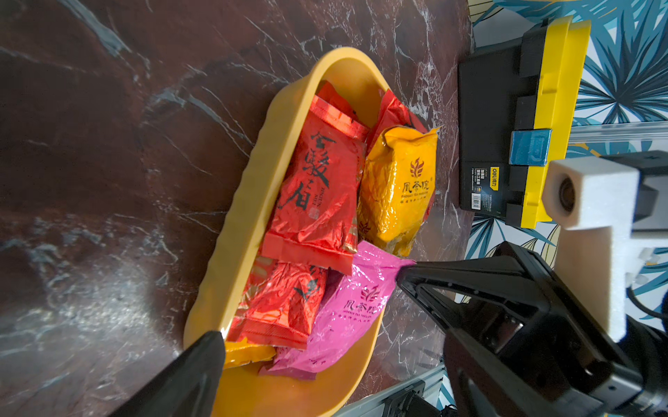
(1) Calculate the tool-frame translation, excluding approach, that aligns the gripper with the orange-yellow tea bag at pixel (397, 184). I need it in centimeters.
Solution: right: 4.2 cm and up: 3.2 cm
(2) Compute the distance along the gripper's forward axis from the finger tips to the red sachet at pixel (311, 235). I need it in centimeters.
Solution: about 4.5 cm
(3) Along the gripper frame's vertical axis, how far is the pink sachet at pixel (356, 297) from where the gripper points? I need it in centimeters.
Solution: down: 3.9 cm
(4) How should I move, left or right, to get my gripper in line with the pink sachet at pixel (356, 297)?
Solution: right
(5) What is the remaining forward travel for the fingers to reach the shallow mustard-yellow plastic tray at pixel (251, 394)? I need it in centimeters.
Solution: about 2.8 cm
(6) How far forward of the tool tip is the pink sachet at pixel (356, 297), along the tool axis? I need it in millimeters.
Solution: about 58 mm
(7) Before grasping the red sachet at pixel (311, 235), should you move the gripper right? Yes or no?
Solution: no
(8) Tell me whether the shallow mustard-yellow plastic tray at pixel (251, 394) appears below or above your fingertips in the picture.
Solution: below
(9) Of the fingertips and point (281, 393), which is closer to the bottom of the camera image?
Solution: point (281, 393)
